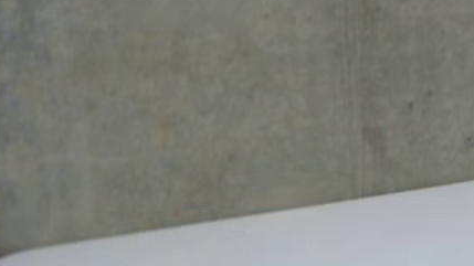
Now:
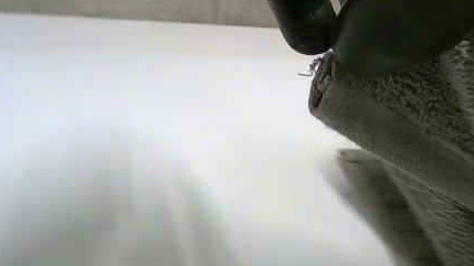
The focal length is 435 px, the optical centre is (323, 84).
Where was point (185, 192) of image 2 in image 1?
out of view
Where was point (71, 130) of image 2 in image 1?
out of view
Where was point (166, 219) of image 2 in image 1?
out of view
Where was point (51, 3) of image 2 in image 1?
[224, 209]
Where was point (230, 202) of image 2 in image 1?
out of view
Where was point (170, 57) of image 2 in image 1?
[332, 259]
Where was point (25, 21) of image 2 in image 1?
[210, 232]
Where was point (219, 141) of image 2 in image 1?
out of view
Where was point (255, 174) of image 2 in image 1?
out of view
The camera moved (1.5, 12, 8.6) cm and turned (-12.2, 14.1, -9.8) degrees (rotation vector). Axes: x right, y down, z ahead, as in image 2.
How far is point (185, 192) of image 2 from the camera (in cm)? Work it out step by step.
Same point in image 1: out of view, so can't triangulate
Depth ≈ 25.1 cm
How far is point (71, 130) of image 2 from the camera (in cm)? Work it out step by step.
Same point in image 1: out of view, so can't triangulate
Depth ≈ 29.5 cm
